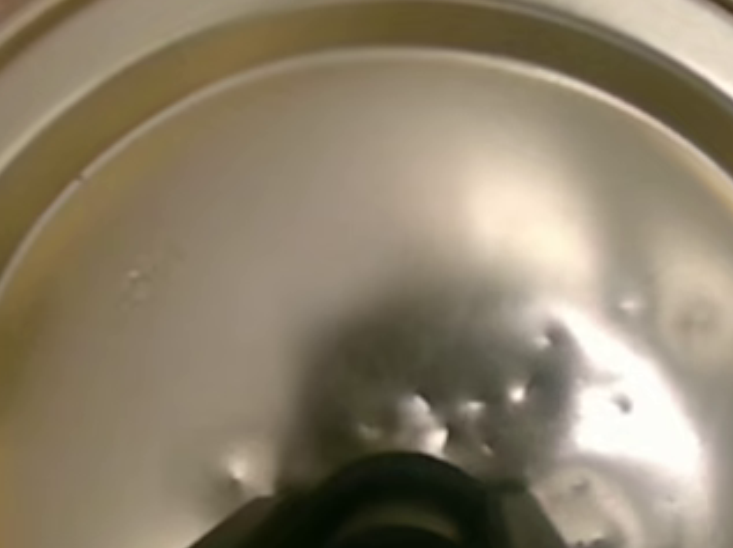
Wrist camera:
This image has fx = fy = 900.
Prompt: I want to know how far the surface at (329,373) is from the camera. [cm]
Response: 14.1 cm

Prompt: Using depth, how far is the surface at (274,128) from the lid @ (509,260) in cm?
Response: 4.0 cm

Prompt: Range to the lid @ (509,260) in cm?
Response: 13.5 cm

